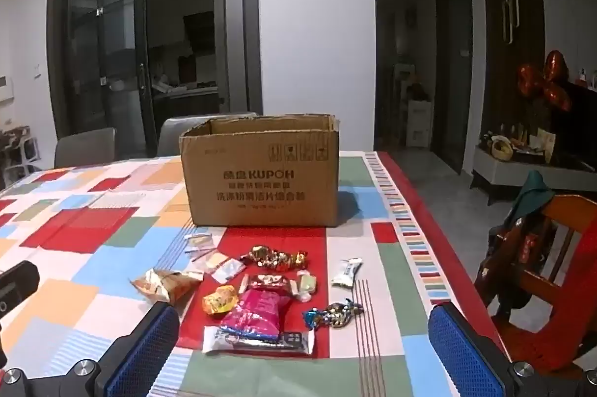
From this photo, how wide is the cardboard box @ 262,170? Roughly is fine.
23cm

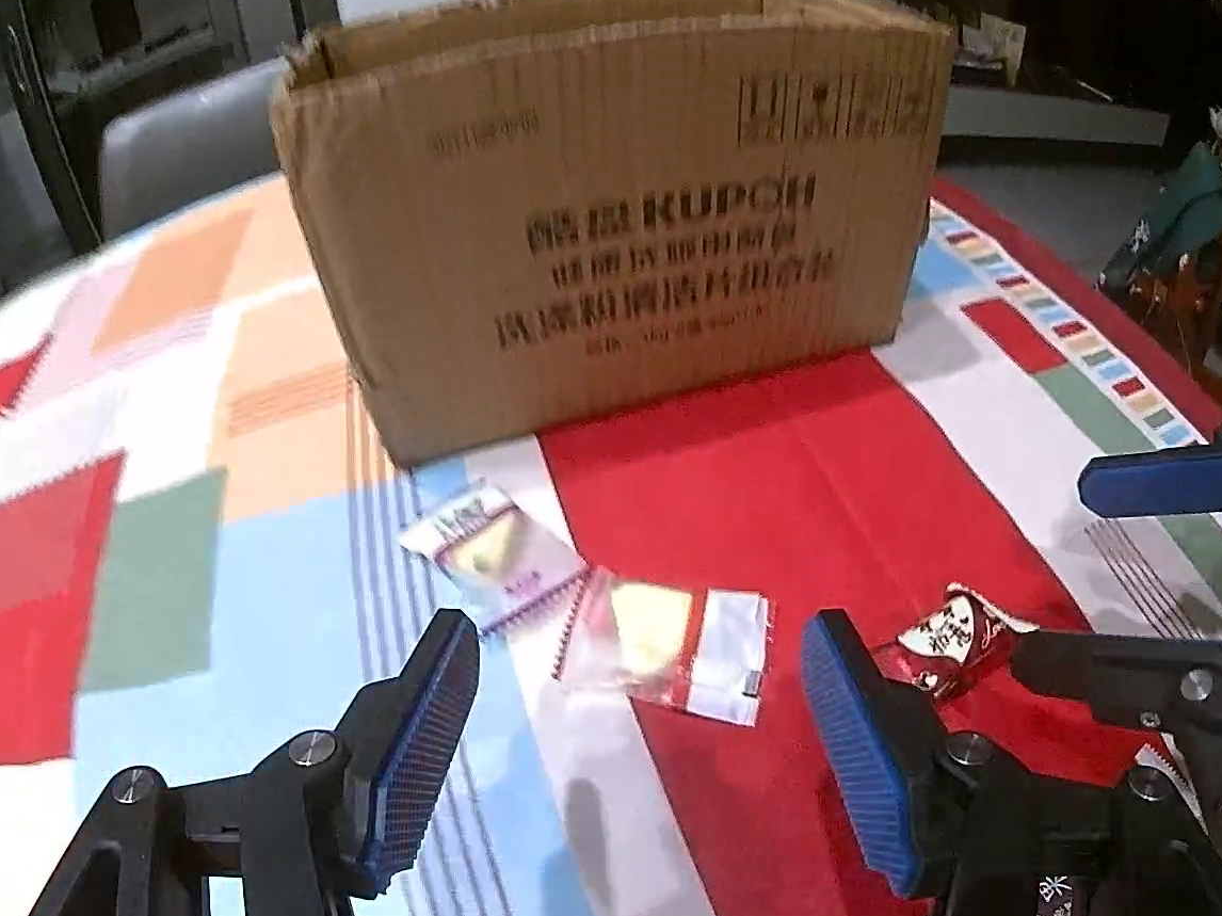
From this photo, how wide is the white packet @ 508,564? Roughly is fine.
4cm

